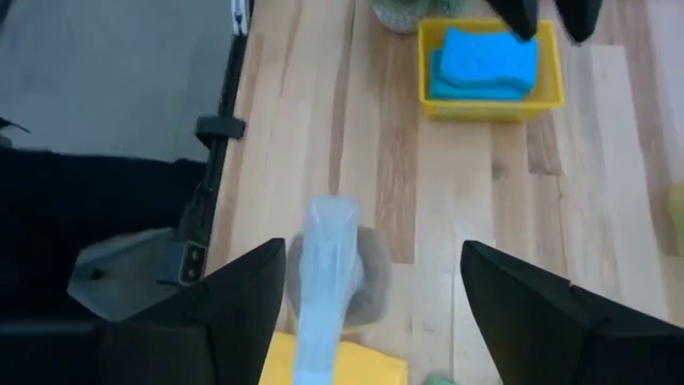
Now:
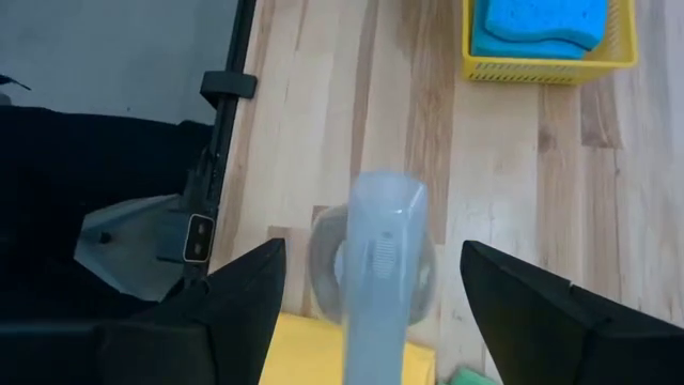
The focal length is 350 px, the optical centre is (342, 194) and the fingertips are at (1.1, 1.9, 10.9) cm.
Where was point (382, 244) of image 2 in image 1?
[324, 245]
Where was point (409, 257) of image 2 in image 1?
[343, 253]
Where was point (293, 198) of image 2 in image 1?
[278, 225]
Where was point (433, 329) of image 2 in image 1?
[405, 341]
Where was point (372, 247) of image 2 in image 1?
[317, 248]
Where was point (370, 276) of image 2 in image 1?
[316, 270]
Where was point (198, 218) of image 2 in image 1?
[192, 246]
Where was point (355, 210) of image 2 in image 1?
[309, 222]
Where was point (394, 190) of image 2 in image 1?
[336, 208]
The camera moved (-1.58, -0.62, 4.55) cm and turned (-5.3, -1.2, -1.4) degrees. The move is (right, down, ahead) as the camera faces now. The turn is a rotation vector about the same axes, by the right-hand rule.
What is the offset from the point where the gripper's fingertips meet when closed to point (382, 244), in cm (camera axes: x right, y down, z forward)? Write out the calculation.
In image 1: (324, 245)
Lens distortion: small
Corrected for the turn = (324, 245) rotated by (5.3, 1.2, 1.4) degrees = (331, 212)
Disparity in x = 331 - 382 = -51 px
Pixels from centre = 331 - 342 = -11 px
Depth = (focal length * move right - pixels from centre * move ahead) / disparity = (350 * (-1.58) - (-11) * 4.55) / (-51) = (-553 - (-50.05)) / (-51) = -502.95 / (-51) = 9.9 cm
Right of the camera = (x - centre x) * depth / focal length = (382 - 342) * 9.9 / 350 = 1.1 cm
Down from the camera = (y - centre y) * depth / focal length = (244 - 194) * 9.9 / 350 = 1.4 cm
From the fingertips = (right, down, depth) - fingertips = (1.1, 1.4, 9.9) - (1.1, 1.9, 10.9) = (0.0, -0.5, -1.0) cm
Between the fingers? yes
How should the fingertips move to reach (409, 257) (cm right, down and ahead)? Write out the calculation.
In image 1: (343, 253)
Lens distortion: small
Corrected for the turn = (343, 253) rotated by (5.3, 1.2, 1.4) degrees = (349, 220)
Disparity in x = 349 - 409 = -60 px
Pixels from centre = 349 - 342 = 7 px
Depth = (focal length * move right - pixels from centre * move ahead) / disparity = (350 * (-1.58) - 7 * 4.55) / (-60) = (-553 - 31.85) / (-60) = -584.85 / (-60) = 9.7 cm
Right of the camera = (x - centre x) * depth / focal length = (409 - 342) * 9.7 / 350 = 1.9 cm
Down from the camera = (y - centre y) * depth / focal length = (257 - 194) * 9.7 / 350 = 1.7 cm
From the fingertips = (right, down, depth) - fingertips = (1.9, 1.7, 9.7) - (1.1, 1.9, 10.9) = (0.8, -0.2, -1.2) cm
Between the fingers? yes
